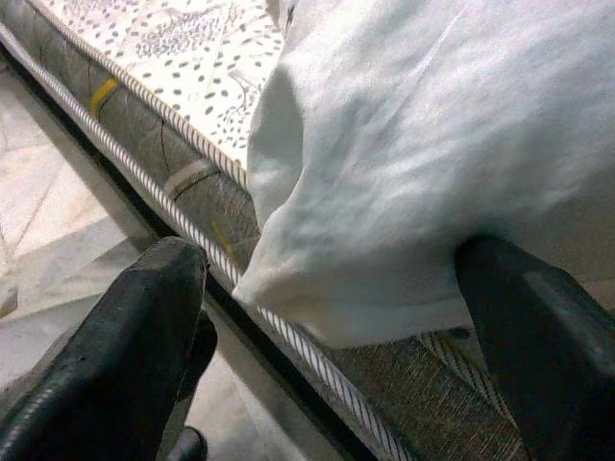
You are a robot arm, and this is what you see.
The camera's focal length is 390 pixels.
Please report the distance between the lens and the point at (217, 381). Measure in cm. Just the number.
58.6
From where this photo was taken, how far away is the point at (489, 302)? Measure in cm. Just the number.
8.5
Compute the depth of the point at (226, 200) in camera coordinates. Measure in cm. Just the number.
24.0
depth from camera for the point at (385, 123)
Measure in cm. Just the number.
8.8
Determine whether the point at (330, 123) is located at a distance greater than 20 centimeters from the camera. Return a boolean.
false
